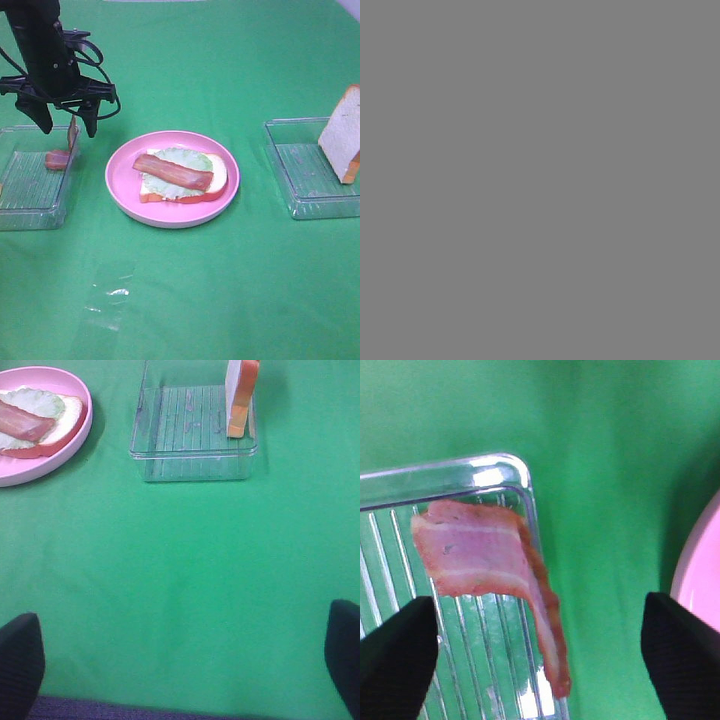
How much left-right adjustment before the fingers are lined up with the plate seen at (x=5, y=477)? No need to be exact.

Left by 0.18 metres

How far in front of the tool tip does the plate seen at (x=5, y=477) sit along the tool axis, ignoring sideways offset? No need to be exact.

0.32 metres

